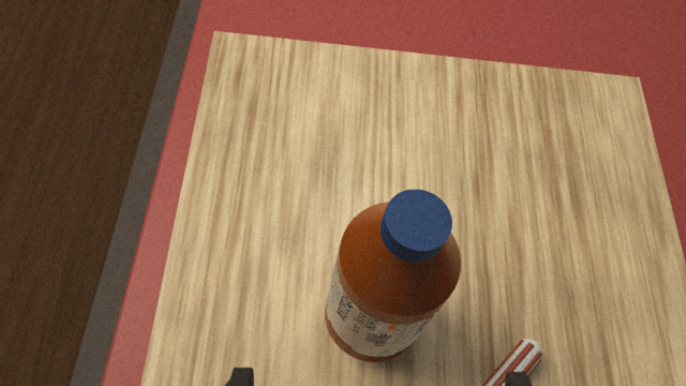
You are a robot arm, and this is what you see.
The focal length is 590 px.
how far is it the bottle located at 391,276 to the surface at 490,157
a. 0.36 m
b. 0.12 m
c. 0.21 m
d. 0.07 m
c

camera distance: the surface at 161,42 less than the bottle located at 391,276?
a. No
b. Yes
a

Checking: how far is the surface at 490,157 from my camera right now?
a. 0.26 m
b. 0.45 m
b

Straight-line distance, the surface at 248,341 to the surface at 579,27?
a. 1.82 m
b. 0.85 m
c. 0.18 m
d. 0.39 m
d

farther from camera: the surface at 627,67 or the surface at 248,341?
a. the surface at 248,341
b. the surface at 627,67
b

